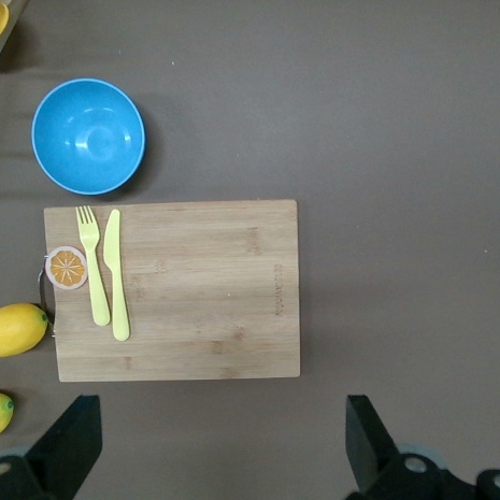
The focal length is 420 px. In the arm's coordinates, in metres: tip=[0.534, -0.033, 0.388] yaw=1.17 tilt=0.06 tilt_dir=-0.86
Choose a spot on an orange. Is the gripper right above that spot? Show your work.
Orange: at (67, 263)
Going straight down, the gripper lands at: (250, 252)
Error right in the image ≈ -0.241 m
Error up in the image ≈ -0.011 m
Image right, in the arm's axes = (cos(yaw), sin(yaw)) = (cos(1.17), sin(1.17)) = (0.390, 0.921)
Image up, in the arm's axes = (-sin(yaw), cos(yaw)) = (-0.921, 0.390)
Move = error right × image right + error up × image up = -0.241 × (0.390, 0.921) + (-0.011) × (-0.921, 0.390) = (-0.084, -0.226) m
Goal = tip + move = (0.534, -0.033) + (-0.084, -0.226) = (0.450, -0.259) m
Length of the move = √((-0.084)² + (-0.226)²) = 0.241 m
Lined up (within 0.02 m)? 0.241 ≥ 0.02, so no
